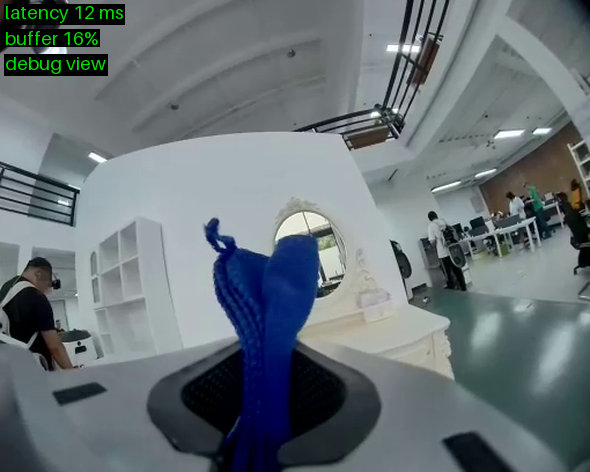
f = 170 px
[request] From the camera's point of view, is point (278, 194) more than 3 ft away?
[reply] yes
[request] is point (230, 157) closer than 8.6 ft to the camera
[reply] yes
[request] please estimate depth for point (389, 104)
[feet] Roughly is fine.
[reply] 10 ft
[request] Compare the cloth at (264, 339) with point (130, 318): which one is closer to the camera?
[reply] the cloth at (264, 339)
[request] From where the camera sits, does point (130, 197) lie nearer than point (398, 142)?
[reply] yes
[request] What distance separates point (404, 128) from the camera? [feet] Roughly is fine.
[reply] 9 ft
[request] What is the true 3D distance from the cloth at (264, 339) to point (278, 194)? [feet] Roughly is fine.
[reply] 4 ft
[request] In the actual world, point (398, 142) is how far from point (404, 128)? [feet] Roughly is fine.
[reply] 1 ft
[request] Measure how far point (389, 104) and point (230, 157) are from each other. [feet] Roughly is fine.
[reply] 12 ft
